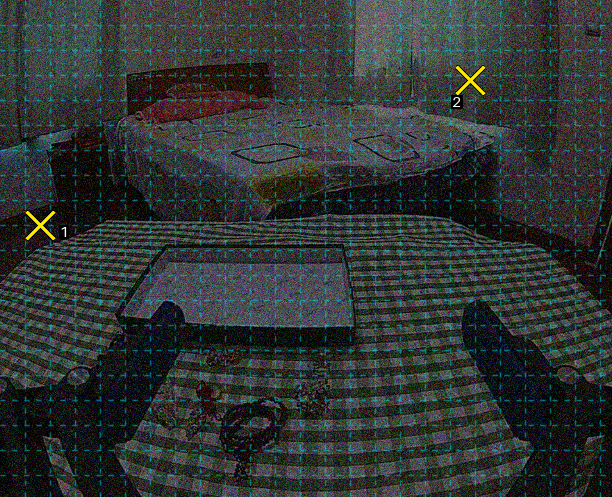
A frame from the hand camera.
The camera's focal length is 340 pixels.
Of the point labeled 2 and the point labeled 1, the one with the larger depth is the point labeled 1.
